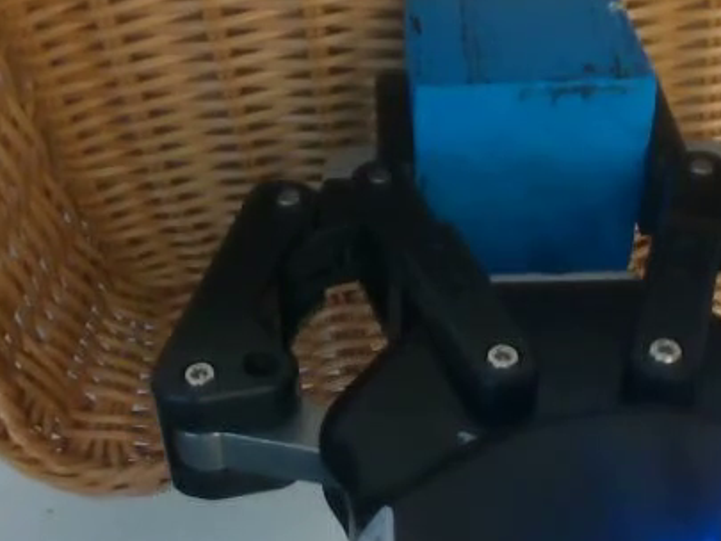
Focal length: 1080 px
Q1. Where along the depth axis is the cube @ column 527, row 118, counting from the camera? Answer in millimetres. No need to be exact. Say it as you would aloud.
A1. one hundred ninety-four millimetres

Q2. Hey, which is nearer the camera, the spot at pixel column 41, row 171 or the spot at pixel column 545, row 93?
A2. the spot at pixel column 545, row 93

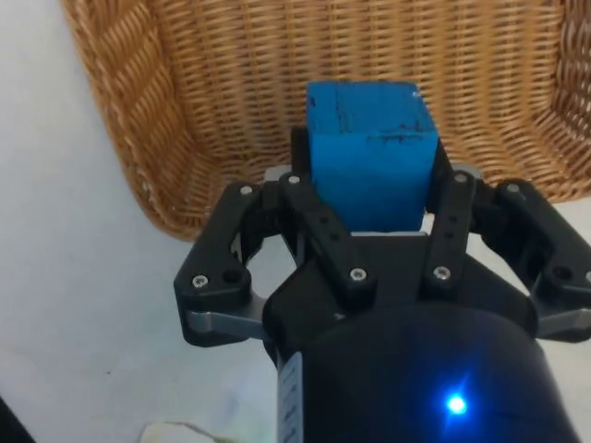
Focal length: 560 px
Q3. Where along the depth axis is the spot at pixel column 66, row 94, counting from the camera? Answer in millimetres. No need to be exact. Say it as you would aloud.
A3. three hundred seventy-three millimetres

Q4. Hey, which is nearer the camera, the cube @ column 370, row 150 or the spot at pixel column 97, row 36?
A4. the cube @ column 370, row 150

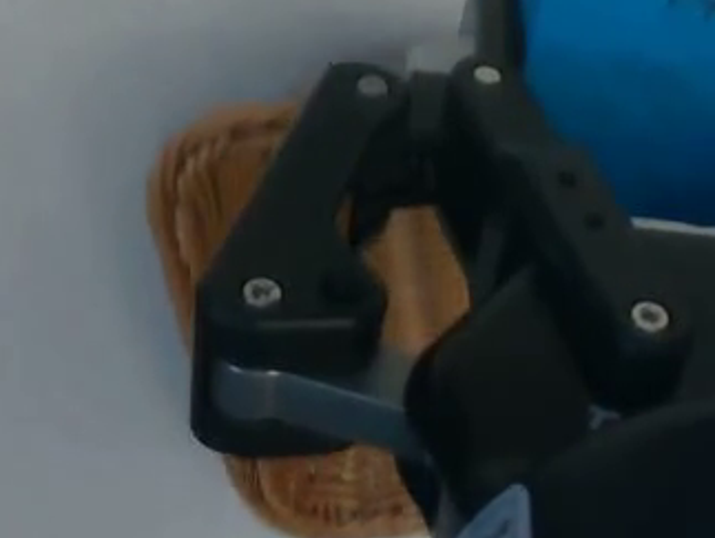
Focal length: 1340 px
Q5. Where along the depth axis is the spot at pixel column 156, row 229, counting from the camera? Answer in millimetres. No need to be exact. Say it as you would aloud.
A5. four hundred fifteen millimetres

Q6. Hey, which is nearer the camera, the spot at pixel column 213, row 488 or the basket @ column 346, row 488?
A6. the basket @ column 346, row 488

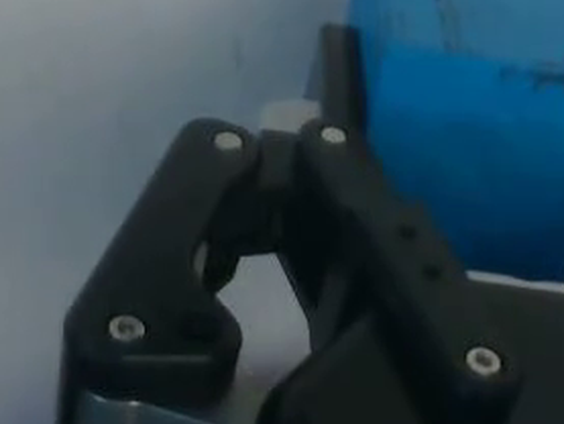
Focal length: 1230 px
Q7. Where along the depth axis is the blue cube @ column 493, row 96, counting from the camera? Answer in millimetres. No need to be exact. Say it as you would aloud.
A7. two hundred millimetres

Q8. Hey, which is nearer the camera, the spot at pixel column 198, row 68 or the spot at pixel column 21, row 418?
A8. the spot at pixel column 198, row 68

